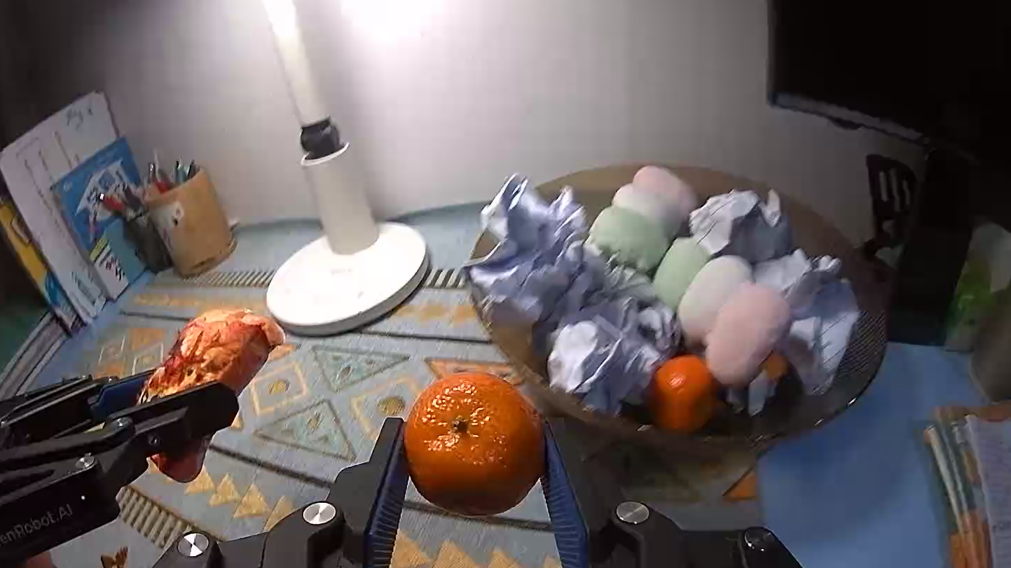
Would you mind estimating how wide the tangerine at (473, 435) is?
3.5cm
